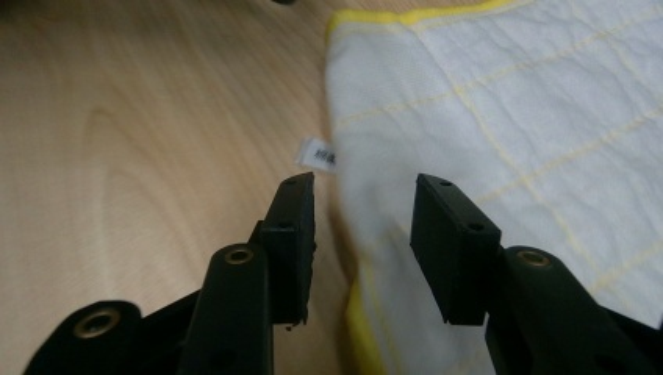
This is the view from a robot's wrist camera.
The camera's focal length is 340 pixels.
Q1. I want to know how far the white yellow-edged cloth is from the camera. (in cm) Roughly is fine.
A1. 15 centimetres.

